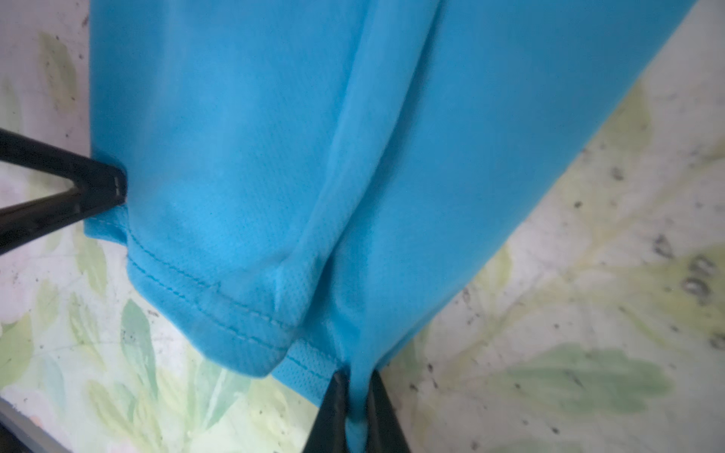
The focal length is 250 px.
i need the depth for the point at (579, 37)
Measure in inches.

around 2.8 in

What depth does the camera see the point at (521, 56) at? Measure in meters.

around 0.073 m

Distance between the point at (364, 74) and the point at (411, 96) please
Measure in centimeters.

around 1.6 cm

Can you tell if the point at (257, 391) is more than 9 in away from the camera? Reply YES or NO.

NO

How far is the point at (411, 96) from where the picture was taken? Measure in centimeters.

around 7.9 cm

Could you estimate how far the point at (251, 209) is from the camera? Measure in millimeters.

around 92 mm

